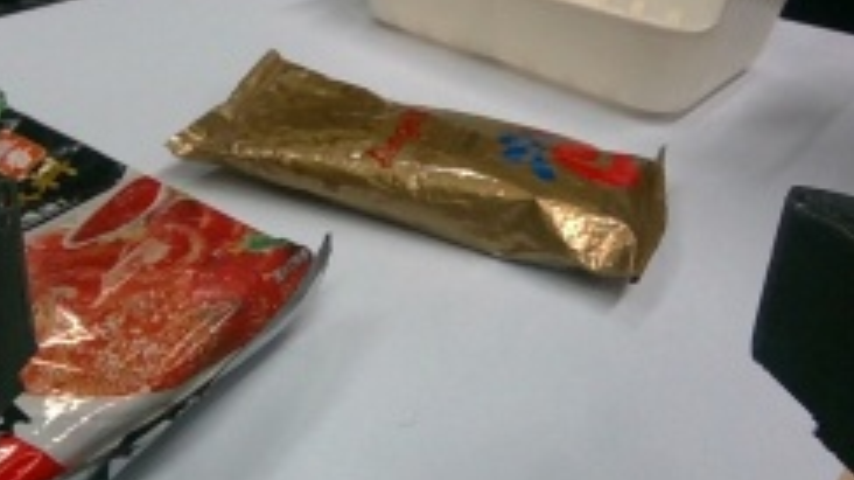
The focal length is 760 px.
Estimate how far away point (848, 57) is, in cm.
47.2
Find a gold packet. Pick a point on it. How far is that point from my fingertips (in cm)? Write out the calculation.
Where the fingertips would meet: at (387, 237), depth ≈ 11.4 cm
Gold packet: at (551, 201), depth ≈ 28.3 cm
Ahead = object depth - fingertip depth = 28.3 - 11.4 = 16.9 cm
Right of the fingertips ≈ 7.5 cm
Down from the fingertips ≈ -0.2 cm
Straight-line distance = sqrt(ahead^2 + right^2 + down^2) = sqrt(16.9^2 + 7.5^2 + (-0.2)^2) = 18.5 cm
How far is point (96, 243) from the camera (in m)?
0.241
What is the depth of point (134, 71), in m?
0.432
